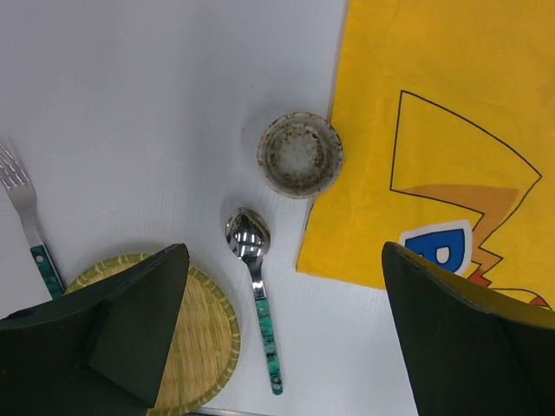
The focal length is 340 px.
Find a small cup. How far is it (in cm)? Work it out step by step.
Pixel: (300, 154)
Opposite edges: (281, 116), (319, 192)
Size in pixels = √((319 − 281)² + (192 − 116)²) = 85 px
Physical size ≈ 7.2 cm
Distance = focal length × physical size ÷ size in pixels = 340 × 7.2 ÷ 85 = 28.8 cm
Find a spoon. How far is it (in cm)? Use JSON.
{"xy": [254, 286], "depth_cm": 33.6}
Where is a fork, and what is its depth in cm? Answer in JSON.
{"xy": [26, 221], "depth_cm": 31.9}
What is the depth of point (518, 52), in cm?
30.7
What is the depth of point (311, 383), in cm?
37.0
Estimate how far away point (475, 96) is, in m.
0.313
